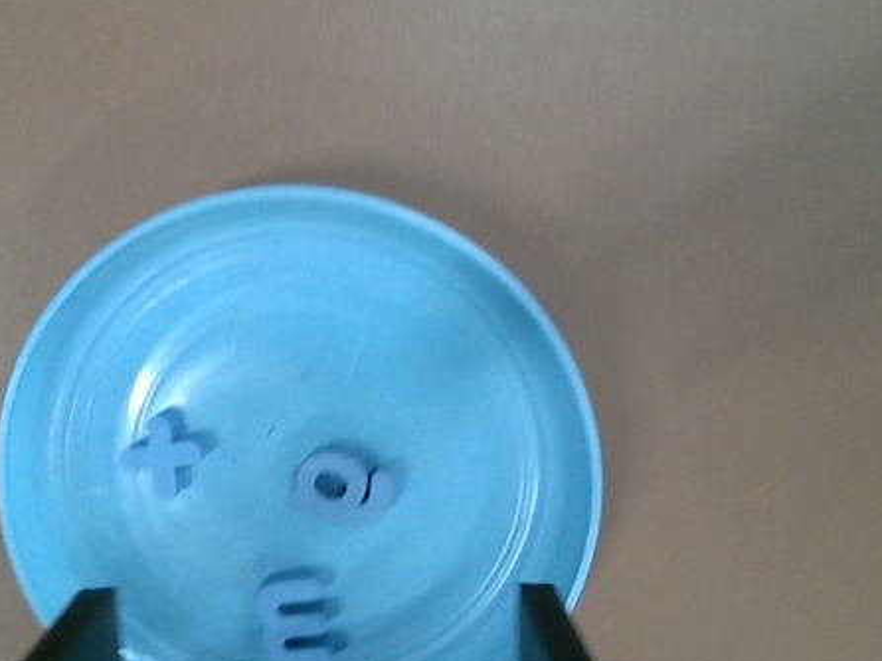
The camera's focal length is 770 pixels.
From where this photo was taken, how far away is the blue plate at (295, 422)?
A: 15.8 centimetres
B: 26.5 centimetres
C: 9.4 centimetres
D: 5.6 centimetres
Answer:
B
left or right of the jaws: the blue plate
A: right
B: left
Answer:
B
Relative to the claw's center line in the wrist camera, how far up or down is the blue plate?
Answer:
1.5 centimetres up
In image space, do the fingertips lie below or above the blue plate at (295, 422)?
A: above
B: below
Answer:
B
